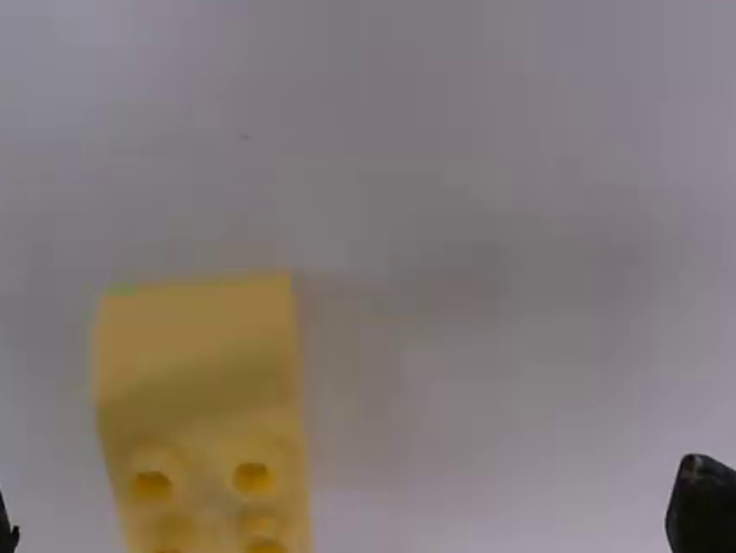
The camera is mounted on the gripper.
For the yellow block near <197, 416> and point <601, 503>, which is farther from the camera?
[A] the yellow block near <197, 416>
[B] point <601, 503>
[B]
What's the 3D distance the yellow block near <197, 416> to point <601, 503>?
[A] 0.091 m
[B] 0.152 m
[A]
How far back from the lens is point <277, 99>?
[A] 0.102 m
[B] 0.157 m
[A]
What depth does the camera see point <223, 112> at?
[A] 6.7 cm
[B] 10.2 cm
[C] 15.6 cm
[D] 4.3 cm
[B]
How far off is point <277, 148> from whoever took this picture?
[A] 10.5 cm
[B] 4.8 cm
[A]
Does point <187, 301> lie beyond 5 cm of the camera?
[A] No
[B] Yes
[B]
